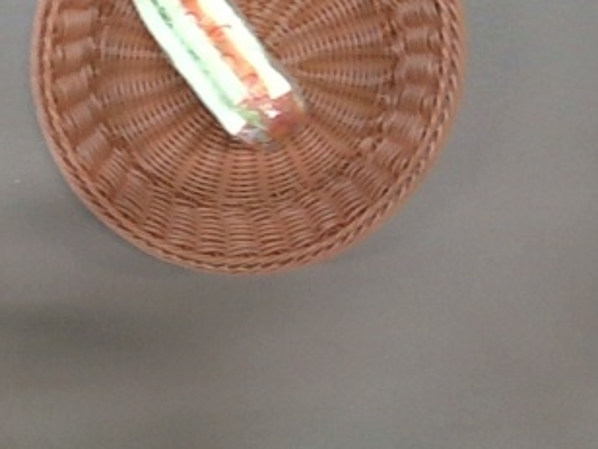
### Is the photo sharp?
No, it's a bit blurry.

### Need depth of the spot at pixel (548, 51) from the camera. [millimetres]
605

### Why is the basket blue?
The basket isn't blue; it's a reddish brown.

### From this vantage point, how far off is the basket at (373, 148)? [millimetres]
580

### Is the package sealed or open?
It looks sealed.

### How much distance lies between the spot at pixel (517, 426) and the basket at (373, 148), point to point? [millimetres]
295

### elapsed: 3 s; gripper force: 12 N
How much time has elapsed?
3 seconds have elapsed.

